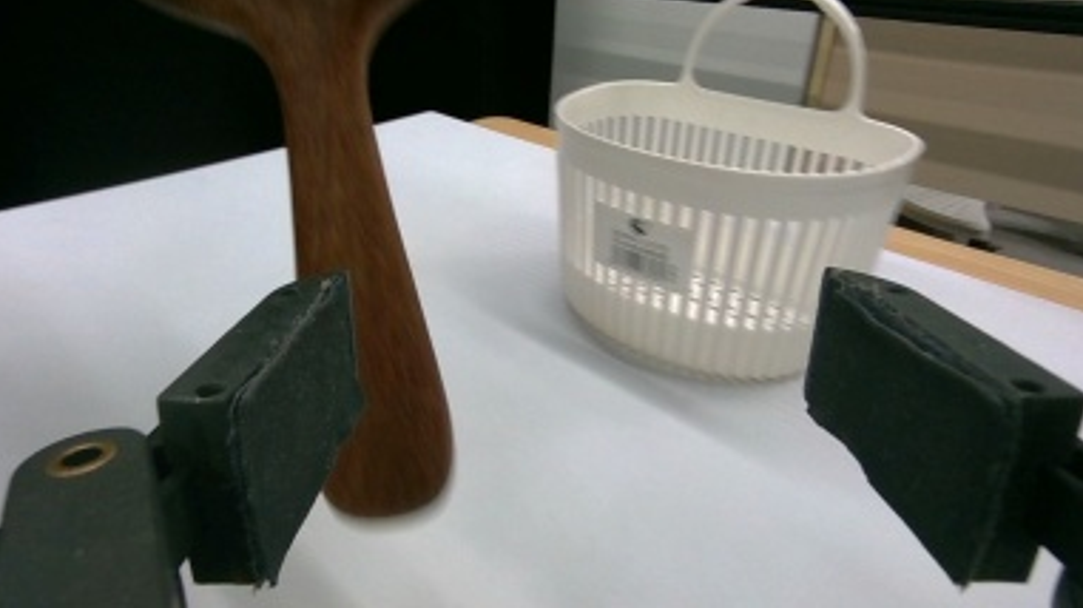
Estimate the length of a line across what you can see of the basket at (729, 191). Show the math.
Actual span ≈ 16.4 cm
Edges: (569, 303), (870, 119)
Apparent span = √((870 − 569)² + (303 − 119)²) = 353 px
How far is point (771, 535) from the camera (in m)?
0.209
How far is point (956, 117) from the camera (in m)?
1.205
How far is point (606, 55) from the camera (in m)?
1.657
